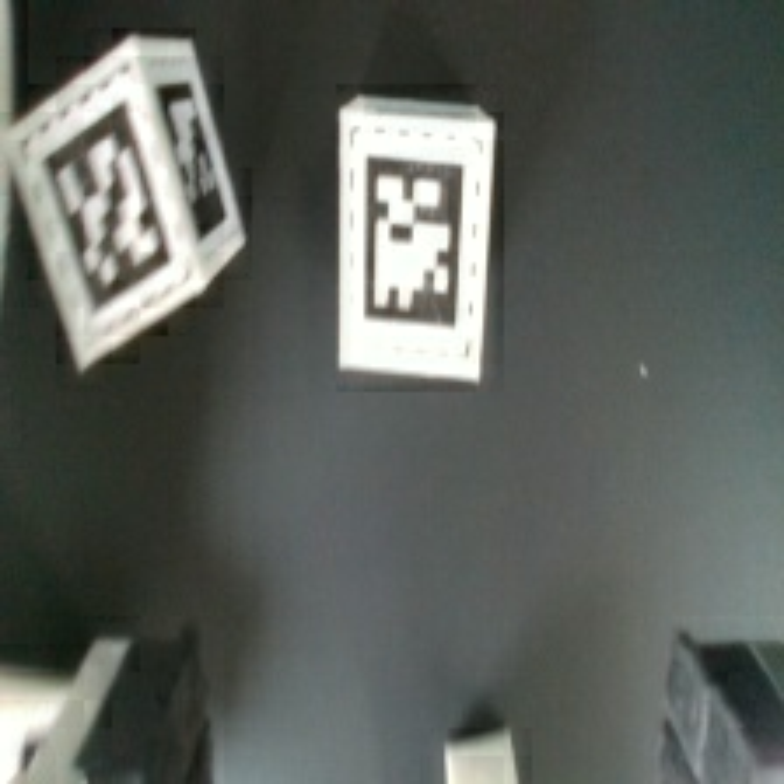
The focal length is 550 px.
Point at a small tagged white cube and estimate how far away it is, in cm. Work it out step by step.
Pixel: (414, 176)
Opposite edges: (341, 234), (487, 243)
Span in pixels = √((487 - 341)² + (243 - 234)²) = 146 px
True span ≈ 3.1 cm
Depth = focal length × true span / span in pixels = 550 × 3.1 / 146 = 11.7 cm
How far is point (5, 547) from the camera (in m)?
0.165
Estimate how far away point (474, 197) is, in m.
0.113
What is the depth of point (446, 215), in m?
0.114
